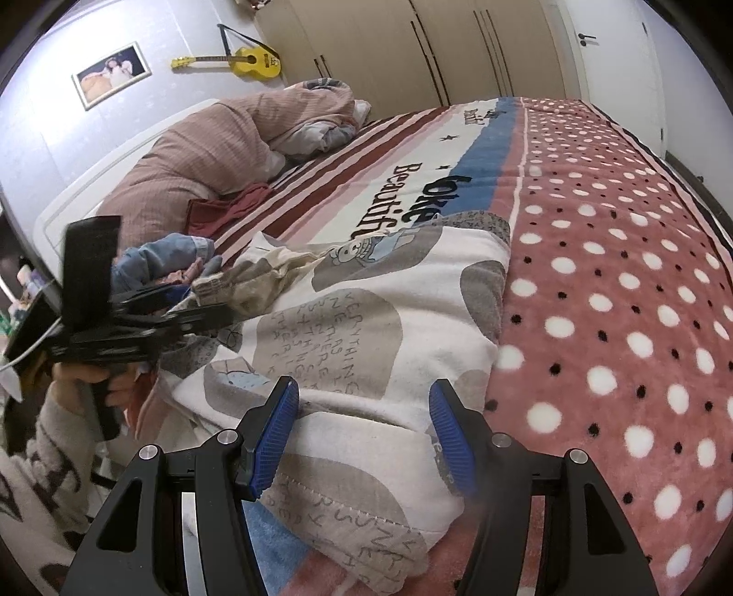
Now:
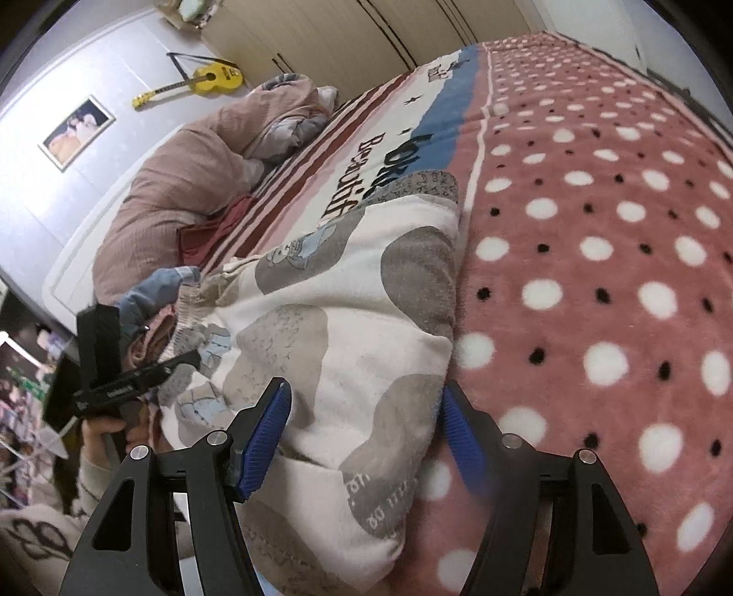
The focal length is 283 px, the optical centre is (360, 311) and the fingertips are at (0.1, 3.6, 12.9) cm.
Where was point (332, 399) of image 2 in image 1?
[408, 381]
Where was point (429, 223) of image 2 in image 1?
[498, 260]
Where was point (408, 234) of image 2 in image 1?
[483, 262]
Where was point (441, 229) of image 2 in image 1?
[504, 266]
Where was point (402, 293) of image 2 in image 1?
[477, 307]
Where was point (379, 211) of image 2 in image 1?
[455, 234]
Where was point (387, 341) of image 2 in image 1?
[459, 342]
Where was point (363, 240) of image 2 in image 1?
[443, 256]
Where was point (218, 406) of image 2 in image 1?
[258, 379]
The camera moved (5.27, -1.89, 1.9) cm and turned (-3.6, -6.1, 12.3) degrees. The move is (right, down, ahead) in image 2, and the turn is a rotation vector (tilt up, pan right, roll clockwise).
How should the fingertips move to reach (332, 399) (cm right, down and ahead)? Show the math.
In image 1: (408, 381)
Lens distortion: small
Corrected for the turn = (408, 381) rotated by (3.6, 6.1, -12.3) degrees = (451, 349)
Parallax in x = 451 − 332 = 119 px
Pixels from centre = 451 − 360 = 91 px
Depth = (focal length × move right − pixels from centre × move ahead) / parallax = (283 × 5.27 − 91 × 1.9) / 119 = (1491.41 − 172.9) / 119 = 1318.51 / 119 = 11.1 cm
Right of the camera = (x − centre x) × depth / focal length = (332 − 360) × 11.1 / 283 = -1.1 cm
Down from the camera = (y − centre y) × depth / focal length = (399 − 311) × 11.1 / 283 = 3.5 cm
Offset = (right, down, depth) − fingertips = (-1.1, 3.5, 11.1) − (0.1, 3.6, 12.9) = (-1.2, -0.1, -1.8) cm
Between the fingers? yes
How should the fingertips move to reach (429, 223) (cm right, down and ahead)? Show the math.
In image 1: (498, 260)
Lens distortion: too large to triangulate
Depth by eye ≈ 13.2 cm
Right of the camera ≈ 3.4 cm
Down from the camera ≈ -4.3 cm
Offset = (right, down, depth) − fingertips = (3.4, -4.3, 13.2) − (0.1, 3.6, 12.9) = (3.3, -7.9, 0.3) cm
Between the fingers? no
